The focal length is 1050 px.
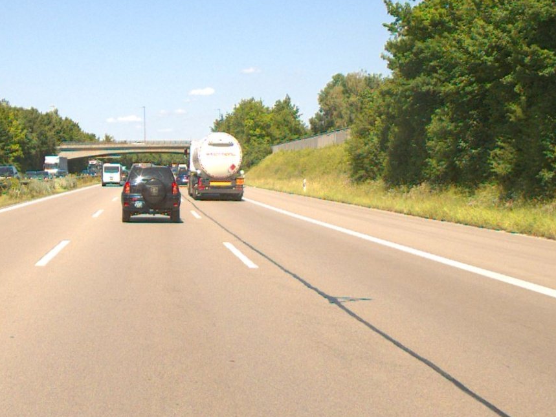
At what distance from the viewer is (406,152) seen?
58.8m

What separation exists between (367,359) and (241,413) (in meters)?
2.29

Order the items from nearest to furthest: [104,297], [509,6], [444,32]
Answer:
1. [104,297]
2. [509,6]
3. [444,32]

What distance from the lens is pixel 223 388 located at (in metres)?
7.45

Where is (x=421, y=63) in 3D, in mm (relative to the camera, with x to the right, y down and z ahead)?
(7455, -7309, 55911)

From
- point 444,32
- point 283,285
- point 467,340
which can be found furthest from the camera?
point 444,32

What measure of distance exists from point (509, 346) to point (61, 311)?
4661 mm

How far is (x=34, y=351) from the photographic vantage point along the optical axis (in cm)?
877

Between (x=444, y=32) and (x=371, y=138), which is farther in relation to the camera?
(x=371, y=138)

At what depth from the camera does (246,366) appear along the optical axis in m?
8.37

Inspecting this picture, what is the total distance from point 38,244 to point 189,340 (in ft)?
40.9

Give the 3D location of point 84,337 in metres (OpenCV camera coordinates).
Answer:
(-1.80, 1.15, 9.64)

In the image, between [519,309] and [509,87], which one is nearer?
[519,309]

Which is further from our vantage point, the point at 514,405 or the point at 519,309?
the point at 519,309

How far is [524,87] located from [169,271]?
27725 mm

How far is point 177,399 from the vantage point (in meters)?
7.05

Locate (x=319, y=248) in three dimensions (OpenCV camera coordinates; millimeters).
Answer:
(814, 762, 21400)

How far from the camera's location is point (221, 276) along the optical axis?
607 inches

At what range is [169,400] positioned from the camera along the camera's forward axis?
7.16 meters

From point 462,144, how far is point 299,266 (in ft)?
95.9

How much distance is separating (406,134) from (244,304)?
1881 inches

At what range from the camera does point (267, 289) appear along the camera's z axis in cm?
1388

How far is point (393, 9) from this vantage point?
53.1 m
